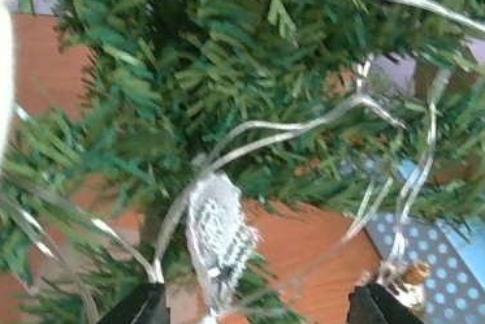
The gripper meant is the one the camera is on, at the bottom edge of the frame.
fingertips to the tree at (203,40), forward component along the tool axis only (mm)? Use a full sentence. Depth-wise, along the approach, the tree at (203,40) lies in front of the fingers by 78 millimetres.
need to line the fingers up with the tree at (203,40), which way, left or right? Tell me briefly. The tree at (203,40) is positioned to the gripper's left.
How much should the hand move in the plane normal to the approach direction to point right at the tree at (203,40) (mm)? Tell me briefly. It's 17 millimetres left and 32 millimetres up.
